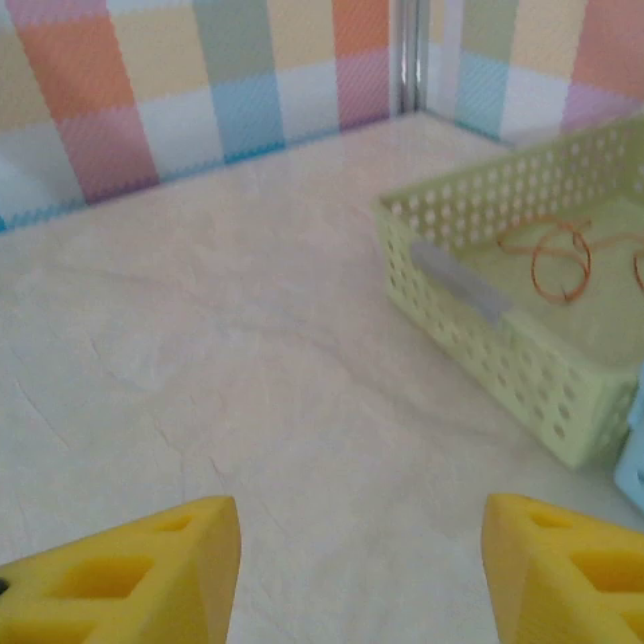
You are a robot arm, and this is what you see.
Taken left-right from the claw, the green basket at (466,302) is located 60 mm to the right.
The camera is separated from the green basket at (466,302) by 287 mm.
